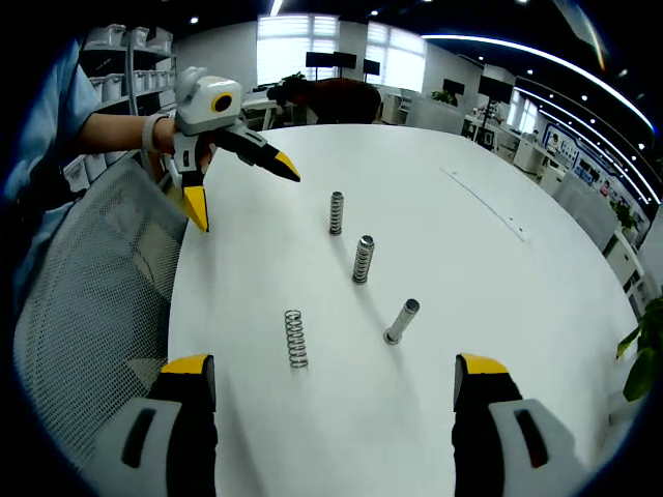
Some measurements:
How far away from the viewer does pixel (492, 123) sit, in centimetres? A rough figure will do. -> 262 centimetres
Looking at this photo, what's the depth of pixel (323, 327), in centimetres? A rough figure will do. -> 20 centimetres
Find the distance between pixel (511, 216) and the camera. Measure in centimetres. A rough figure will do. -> 37 centimetres
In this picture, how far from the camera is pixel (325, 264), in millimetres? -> 252 millimetres
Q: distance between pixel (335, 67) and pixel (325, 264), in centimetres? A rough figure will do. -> 473 centimetres
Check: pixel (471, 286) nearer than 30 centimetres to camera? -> yes
